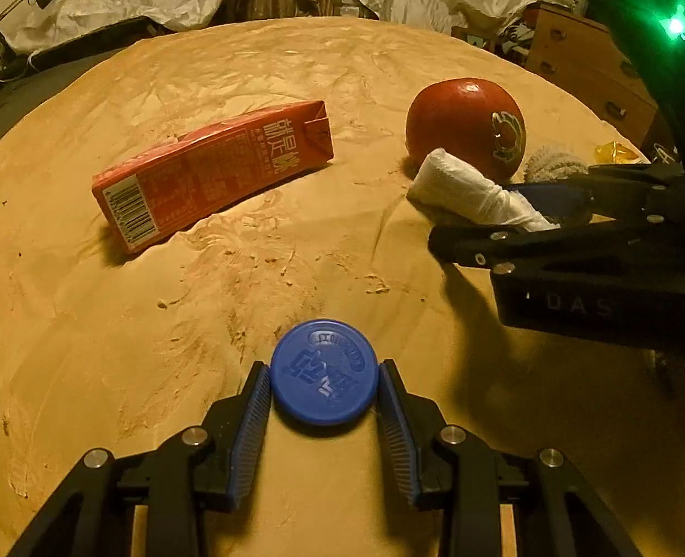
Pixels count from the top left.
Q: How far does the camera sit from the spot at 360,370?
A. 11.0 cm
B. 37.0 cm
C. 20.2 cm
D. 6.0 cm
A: A
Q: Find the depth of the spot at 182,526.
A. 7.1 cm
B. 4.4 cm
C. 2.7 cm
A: B
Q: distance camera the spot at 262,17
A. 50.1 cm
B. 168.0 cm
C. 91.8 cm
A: B
